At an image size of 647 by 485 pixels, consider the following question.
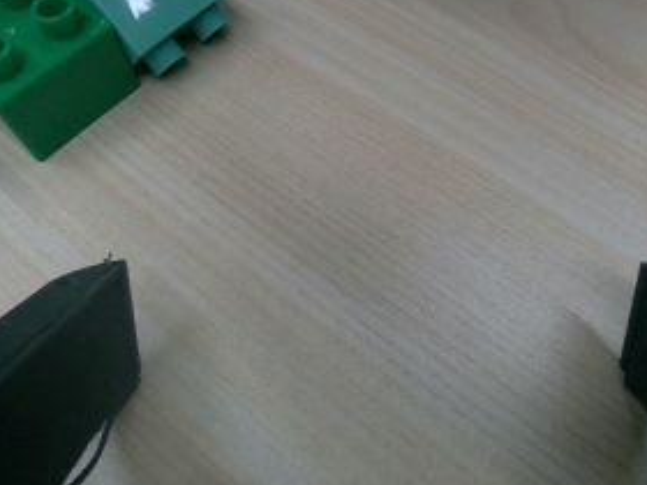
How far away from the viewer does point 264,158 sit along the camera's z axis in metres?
0.12

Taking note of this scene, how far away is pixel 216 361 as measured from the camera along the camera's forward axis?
98 millimetres

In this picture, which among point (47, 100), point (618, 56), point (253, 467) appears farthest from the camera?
point (618, 56)

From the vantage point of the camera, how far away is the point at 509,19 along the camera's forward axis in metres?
0.14

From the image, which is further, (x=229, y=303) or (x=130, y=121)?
(x=130, y=121)

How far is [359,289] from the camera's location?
10.4 cm

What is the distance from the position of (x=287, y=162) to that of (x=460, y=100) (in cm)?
4.7

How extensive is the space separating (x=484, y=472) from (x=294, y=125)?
0.282ft

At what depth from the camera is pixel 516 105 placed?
0.13 meters

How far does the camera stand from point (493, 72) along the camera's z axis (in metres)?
0.13

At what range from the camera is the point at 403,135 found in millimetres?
122

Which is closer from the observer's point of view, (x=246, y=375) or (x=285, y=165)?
(x=246, y=375)

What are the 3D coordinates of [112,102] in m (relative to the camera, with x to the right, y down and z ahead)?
(-0.053, -0.035, 0.126)

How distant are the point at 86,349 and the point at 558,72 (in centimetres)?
12.8

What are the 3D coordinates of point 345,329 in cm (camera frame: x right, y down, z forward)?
(0.4, 1.7, 10.0)

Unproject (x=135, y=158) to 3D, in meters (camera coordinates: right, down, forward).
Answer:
(-0.045, -0.020, 0.121)

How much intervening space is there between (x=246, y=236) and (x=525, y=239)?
0.06 m

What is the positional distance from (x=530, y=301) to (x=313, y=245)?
47mm

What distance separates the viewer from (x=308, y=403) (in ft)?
0.31

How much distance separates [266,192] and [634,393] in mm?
84

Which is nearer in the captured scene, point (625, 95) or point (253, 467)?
point (253, 467)

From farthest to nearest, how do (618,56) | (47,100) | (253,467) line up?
(618,56) > (47,100) > (253,467)

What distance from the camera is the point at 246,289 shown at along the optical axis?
0.10 m
